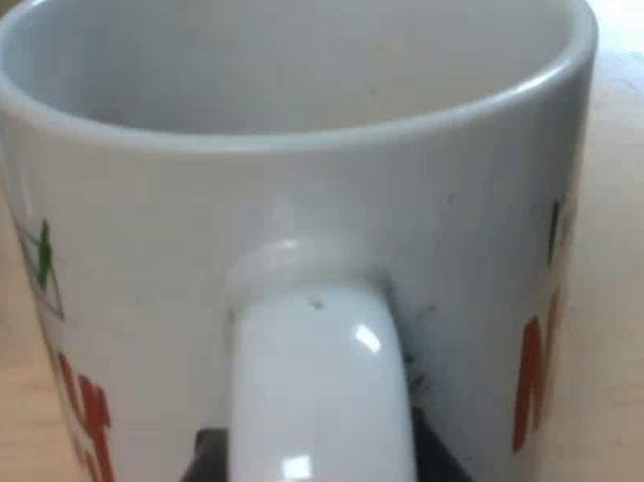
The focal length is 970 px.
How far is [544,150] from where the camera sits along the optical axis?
13.4cm

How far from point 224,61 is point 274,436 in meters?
0.105

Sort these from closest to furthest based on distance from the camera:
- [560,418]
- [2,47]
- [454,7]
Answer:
[2,47]
[454,7]
[560,418]

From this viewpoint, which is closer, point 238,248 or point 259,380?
point 259,380

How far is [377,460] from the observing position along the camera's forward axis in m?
0.087

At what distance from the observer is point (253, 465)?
0.281 feet

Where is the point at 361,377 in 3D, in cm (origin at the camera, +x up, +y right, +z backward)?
(-1.3, 0.4, -9.5)

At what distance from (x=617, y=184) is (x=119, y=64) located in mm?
167

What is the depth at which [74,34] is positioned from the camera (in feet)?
0.522

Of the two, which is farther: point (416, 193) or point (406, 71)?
point (406, 71)

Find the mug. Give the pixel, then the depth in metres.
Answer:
(290,160), 0.112 metres

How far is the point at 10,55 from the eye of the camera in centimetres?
14.1

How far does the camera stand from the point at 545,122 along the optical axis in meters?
0.132

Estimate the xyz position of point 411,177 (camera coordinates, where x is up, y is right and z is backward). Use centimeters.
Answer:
(0.8, 1.1, -11.8)

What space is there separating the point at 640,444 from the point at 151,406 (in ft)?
0.456

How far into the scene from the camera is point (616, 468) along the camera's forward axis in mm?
225

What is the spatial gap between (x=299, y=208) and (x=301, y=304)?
17 mm

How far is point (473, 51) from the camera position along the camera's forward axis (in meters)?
0.168
